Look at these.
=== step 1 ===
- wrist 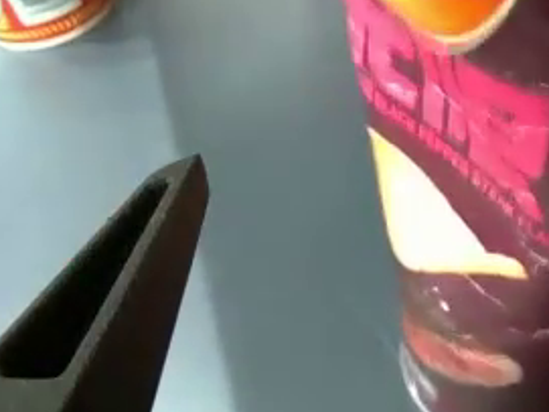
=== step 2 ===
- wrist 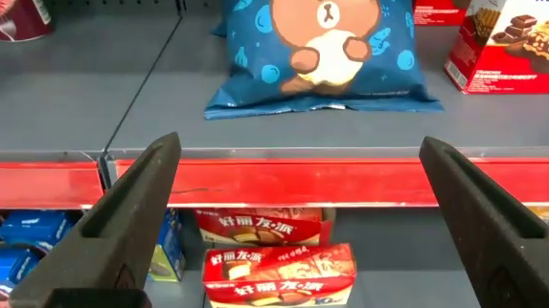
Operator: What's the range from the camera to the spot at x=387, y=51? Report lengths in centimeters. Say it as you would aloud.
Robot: Twenty-five centimetres.
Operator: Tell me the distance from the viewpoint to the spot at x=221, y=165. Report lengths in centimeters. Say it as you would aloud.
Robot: Twenty-five centimetres.
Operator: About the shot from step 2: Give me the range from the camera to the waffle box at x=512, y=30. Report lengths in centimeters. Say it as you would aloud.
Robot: Twenty-six centimetres.
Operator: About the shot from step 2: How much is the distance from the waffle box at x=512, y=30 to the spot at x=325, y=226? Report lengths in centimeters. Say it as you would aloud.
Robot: Forty centimetres.
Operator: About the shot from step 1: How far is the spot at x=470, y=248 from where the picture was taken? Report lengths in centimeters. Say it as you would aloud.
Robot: Eleven centimetres.
